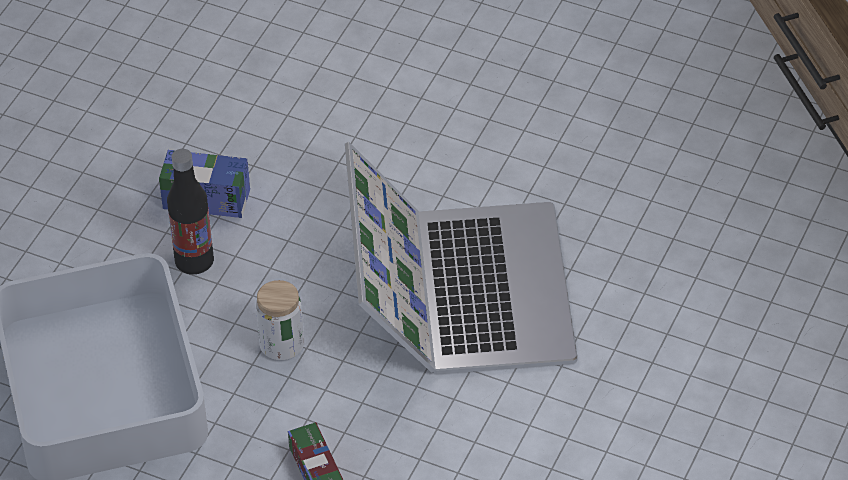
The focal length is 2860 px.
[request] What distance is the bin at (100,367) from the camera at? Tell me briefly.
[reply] Maybe 4.22 m.
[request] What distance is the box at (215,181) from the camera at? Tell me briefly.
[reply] Maybe 4.37 m.
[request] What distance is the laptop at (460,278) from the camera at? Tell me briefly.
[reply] Maybe 4.31 m.
